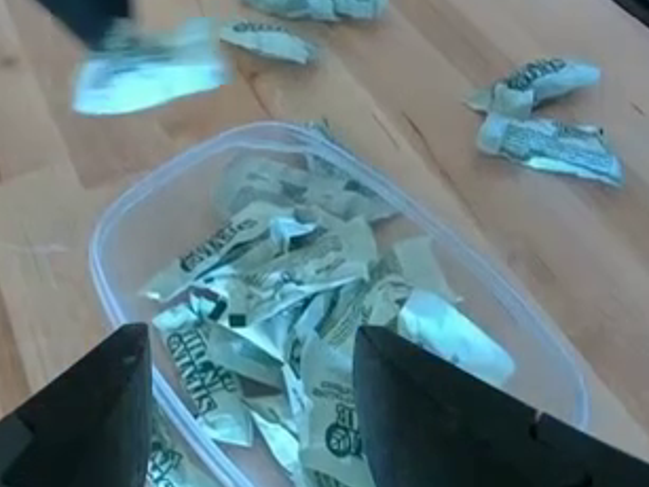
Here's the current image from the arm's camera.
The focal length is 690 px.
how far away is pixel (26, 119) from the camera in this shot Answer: around 29.1cm
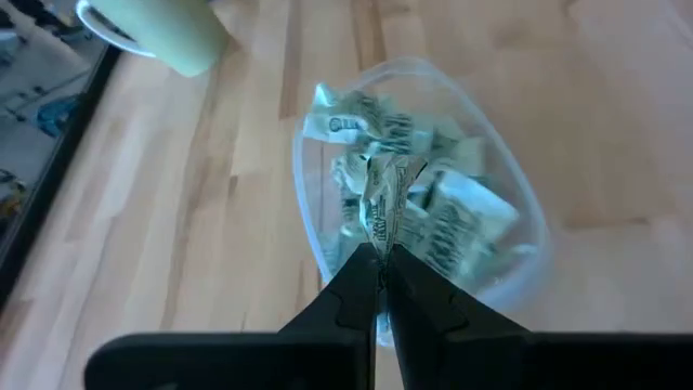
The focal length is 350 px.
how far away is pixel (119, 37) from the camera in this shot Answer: around 38.4cm
